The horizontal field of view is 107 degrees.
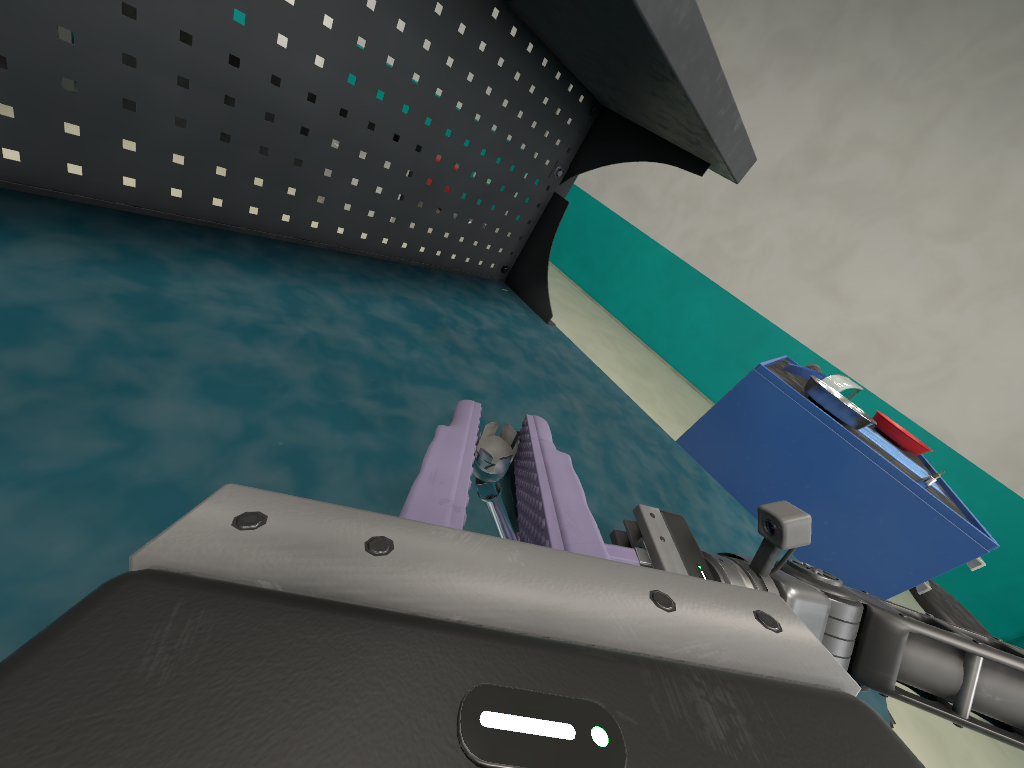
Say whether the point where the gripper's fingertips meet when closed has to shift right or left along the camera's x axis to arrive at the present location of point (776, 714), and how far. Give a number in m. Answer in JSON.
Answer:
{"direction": "right", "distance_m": 0.043}

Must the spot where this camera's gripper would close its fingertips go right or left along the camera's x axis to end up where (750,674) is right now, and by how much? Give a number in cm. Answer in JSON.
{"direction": "right", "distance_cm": 4.4}

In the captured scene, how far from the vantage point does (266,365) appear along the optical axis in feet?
1.166

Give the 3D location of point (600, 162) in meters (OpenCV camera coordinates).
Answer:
(0.169, -0.424, 0.726)

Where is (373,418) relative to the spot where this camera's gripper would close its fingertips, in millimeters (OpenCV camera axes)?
(-129, 11, 189)

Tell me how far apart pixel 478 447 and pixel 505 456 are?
0.79 inches

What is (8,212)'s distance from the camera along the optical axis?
1.105ft

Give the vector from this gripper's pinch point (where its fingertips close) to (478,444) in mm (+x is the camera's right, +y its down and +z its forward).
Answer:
(-9, 6, -6)

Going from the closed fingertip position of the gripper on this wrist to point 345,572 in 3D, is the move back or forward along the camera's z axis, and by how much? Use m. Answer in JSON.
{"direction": "back", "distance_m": 0.128}

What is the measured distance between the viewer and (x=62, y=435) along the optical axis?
0.234 meters

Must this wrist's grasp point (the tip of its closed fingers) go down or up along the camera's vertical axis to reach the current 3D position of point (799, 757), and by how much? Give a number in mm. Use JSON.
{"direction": "down", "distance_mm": 23}

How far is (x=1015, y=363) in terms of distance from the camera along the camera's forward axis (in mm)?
2718

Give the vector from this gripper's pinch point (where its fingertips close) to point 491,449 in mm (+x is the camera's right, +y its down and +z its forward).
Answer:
(-3, 8, -6)

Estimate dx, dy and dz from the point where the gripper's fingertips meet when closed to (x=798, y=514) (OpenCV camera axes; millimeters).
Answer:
(205, 68, 79)

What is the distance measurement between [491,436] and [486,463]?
0.018 meters

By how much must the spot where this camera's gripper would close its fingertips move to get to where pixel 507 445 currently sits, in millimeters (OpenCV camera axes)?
(5, 7, -3)

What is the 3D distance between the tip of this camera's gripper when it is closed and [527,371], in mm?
437

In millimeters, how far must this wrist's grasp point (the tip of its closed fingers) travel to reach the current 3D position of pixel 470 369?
355

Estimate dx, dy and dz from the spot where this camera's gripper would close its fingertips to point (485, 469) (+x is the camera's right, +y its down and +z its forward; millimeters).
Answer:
(-5, 16, -13)

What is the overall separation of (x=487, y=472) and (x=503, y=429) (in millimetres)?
21
